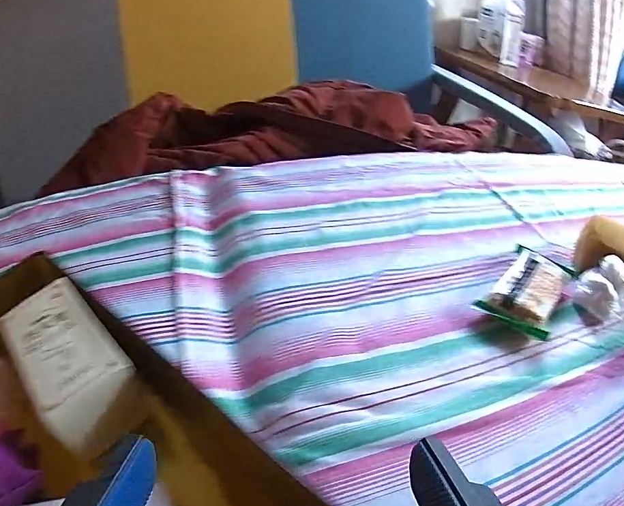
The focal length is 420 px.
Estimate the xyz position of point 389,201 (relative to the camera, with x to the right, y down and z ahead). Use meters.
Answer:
(0.078, -0.054, 0.422)

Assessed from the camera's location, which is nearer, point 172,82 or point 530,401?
point 530,401

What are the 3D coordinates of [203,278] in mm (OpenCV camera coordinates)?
(-85, 19, 323)

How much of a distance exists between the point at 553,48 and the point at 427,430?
5.465ft

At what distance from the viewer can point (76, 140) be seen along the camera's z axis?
0.842m

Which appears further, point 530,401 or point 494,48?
point 494,48

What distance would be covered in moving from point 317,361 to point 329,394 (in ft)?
0.082

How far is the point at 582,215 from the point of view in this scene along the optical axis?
1.465ft

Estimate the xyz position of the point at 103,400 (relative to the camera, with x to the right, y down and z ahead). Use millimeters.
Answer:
(-105, 71, 181)

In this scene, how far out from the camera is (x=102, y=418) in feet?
0.607

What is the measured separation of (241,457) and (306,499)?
40 millimetres

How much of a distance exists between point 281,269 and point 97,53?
2.605 feet

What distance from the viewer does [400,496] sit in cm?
18.3

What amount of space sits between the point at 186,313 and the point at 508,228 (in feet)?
1.060

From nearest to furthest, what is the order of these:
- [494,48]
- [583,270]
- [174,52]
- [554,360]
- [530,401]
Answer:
[530,401] < [554,360] < [583,270] < [174,52] < [494,48]

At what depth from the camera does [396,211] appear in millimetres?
408

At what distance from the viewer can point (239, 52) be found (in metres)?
0.869

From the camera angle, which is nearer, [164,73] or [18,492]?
[18,492]

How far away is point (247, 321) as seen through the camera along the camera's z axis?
28.5 cm

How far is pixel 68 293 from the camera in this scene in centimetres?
22.5

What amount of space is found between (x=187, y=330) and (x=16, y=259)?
0.743ft

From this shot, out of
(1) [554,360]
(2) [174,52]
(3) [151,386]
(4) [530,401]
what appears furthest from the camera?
(2) [174,52]

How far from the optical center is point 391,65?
978 mm
